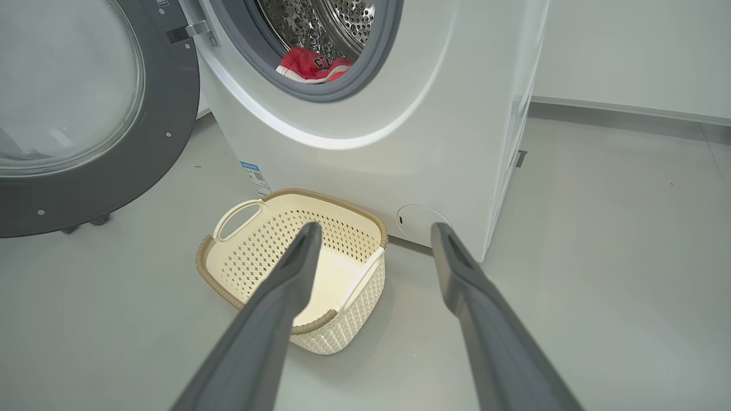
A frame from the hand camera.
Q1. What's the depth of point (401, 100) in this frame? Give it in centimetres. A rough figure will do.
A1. 39 cm.

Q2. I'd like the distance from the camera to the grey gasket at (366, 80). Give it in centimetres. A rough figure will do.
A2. 40 cm.

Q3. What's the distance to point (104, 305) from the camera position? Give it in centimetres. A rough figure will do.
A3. 62 cm.

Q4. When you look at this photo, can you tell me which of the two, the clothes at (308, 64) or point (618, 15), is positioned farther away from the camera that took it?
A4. Point (618, 15).

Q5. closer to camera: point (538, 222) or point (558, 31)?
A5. Point (538, 222).

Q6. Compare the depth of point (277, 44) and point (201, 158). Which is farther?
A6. Point (201, 158).

